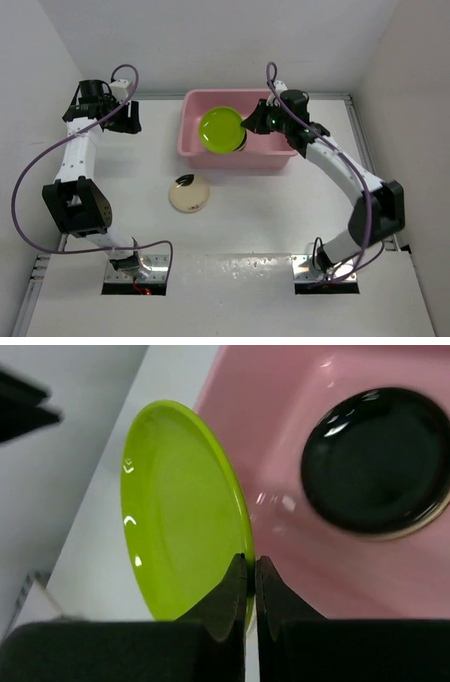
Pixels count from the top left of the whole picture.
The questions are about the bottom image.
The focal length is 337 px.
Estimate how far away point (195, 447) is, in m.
0.181
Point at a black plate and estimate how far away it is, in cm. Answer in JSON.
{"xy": [380, 462], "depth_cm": 33.3}
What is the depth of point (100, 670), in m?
0.031
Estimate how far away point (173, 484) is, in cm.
20.7
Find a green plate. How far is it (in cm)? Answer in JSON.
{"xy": [180, 517], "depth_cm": 20.7}
